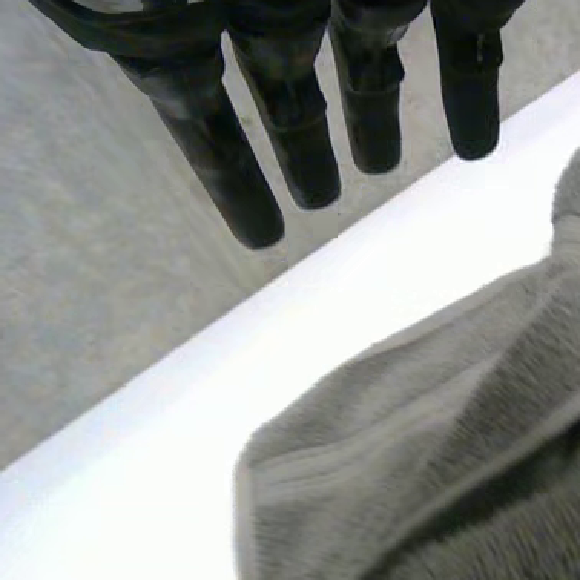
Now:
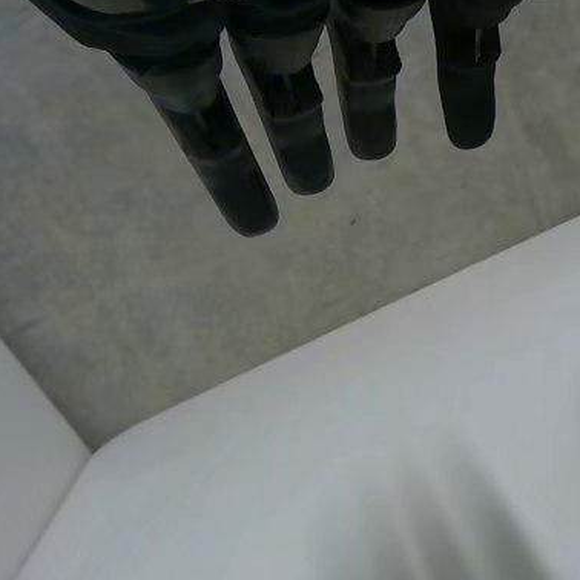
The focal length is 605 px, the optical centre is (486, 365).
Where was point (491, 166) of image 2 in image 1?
[166, 239]
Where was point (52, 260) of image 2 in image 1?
out of view
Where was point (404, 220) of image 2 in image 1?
[70, 319]
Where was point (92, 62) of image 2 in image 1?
out of view
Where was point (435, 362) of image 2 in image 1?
[114, 485]
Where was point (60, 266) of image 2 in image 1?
out of view
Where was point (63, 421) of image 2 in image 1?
out of view
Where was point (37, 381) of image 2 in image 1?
out of view
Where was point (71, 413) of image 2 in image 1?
out of view
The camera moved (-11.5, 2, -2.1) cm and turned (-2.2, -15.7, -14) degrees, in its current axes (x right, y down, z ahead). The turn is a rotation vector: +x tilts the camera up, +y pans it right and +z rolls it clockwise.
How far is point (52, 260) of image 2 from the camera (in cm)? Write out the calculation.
Match in image 1: out of view, so can't triangulate
Estimated depth: about 58.1 cm
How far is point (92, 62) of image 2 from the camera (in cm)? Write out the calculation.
Match in image 1: out of view, so can't triangulate
Estimated depth: about 54.1 cm
